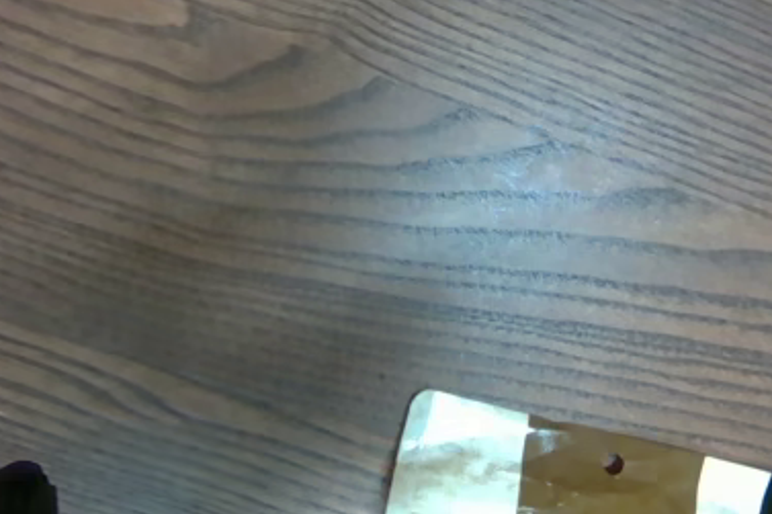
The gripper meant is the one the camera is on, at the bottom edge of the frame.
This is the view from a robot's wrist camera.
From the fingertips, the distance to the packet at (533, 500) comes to 168 millimeters.
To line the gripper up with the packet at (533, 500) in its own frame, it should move 50 millimeters right and 114 millimeters down.
